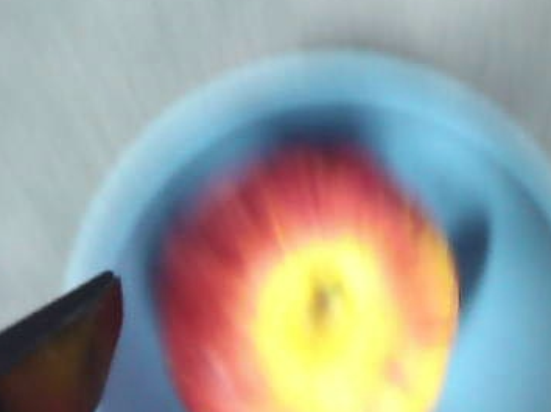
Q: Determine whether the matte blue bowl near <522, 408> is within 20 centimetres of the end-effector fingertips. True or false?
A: True.
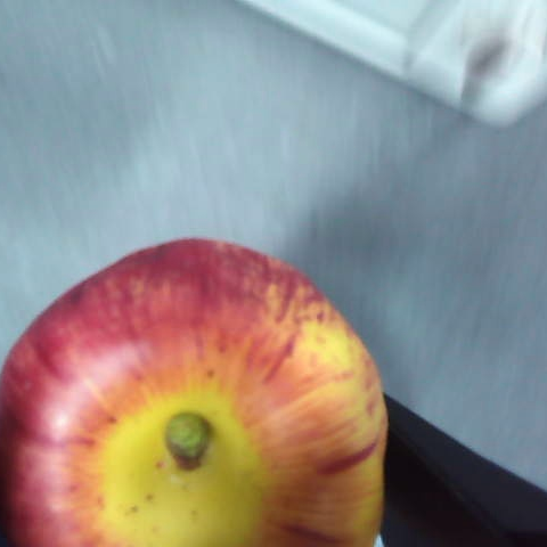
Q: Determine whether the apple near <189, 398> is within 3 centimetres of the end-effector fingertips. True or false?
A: False.
